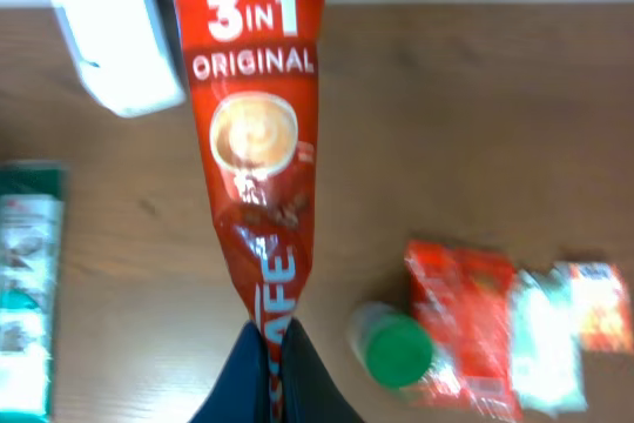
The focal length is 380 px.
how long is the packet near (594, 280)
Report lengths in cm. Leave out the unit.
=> 9.9
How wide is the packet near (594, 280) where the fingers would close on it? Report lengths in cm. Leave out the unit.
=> 6.3
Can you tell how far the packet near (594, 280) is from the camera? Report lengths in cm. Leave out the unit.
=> 42.3
